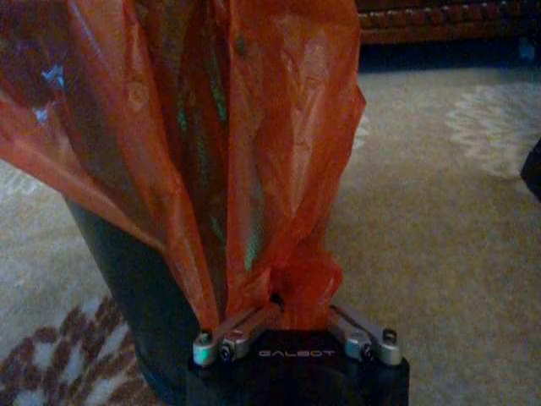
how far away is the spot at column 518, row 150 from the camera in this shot 19 inches
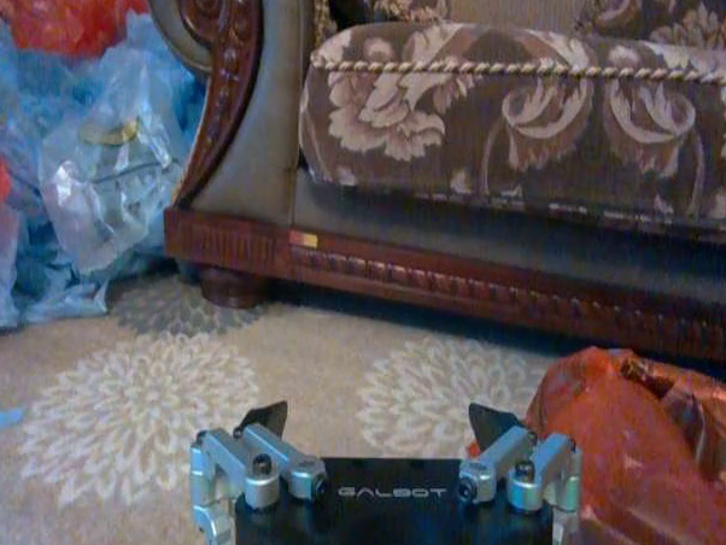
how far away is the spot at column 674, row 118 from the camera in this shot 24 inches
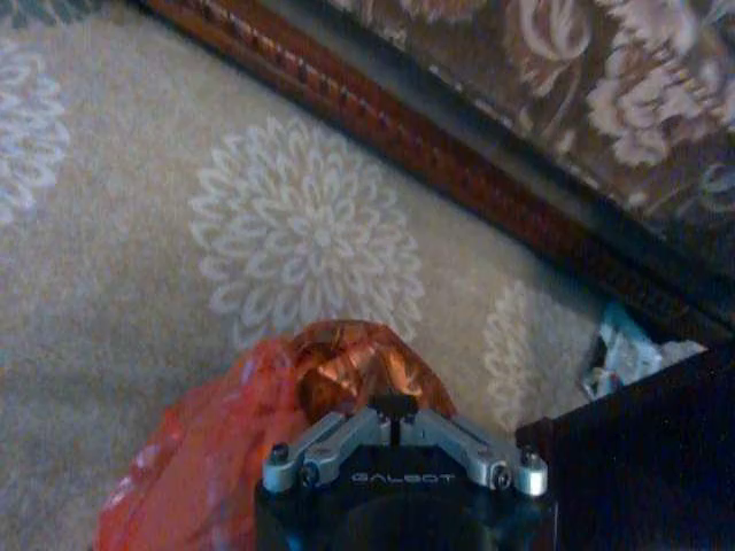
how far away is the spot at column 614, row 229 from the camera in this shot 34 inches
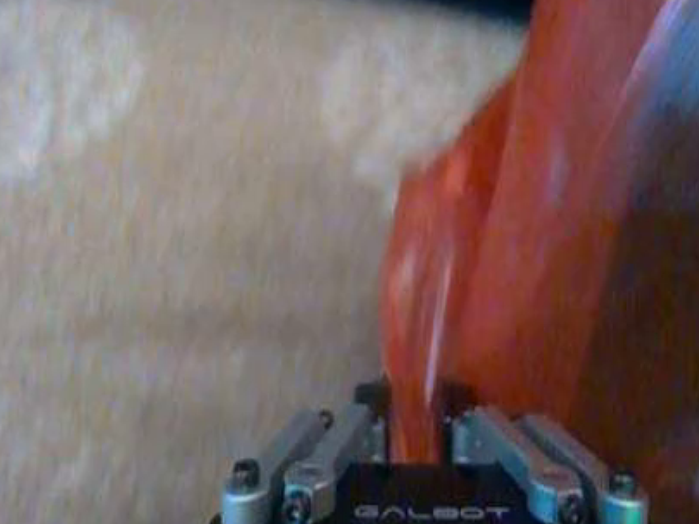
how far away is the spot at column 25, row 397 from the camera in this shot 12 inches
